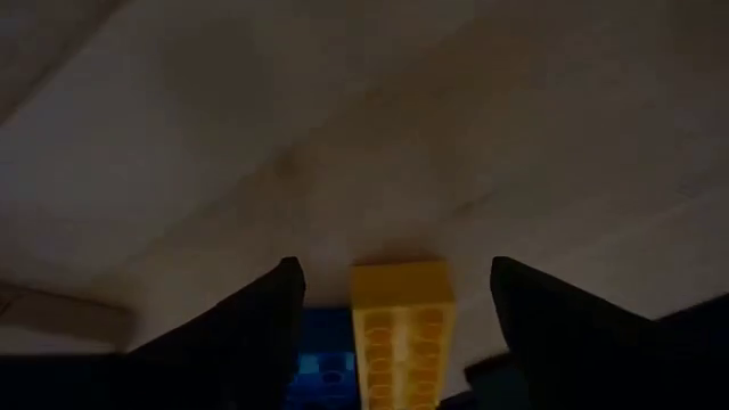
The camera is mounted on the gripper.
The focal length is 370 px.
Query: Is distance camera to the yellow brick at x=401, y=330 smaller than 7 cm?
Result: no
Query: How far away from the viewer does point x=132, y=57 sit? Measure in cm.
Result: approx. 8.6 cm
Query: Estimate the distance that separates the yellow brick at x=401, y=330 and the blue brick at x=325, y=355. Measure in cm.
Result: approx. 2.9 cm
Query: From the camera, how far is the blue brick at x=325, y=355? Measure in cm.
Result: approx. 12.6 cm
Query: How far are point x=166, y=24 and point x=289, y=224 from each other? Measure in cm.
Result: approx. 6.2 cm
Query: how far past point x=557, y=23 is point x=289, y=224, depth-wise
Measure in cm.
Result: approx. 3.2 cm
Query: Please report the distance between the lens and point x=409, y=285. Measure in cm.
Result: approx. 12.1 cm
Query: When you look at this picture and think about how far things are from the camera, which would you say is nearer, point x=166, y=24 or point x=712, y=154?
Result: point x=166, y=24
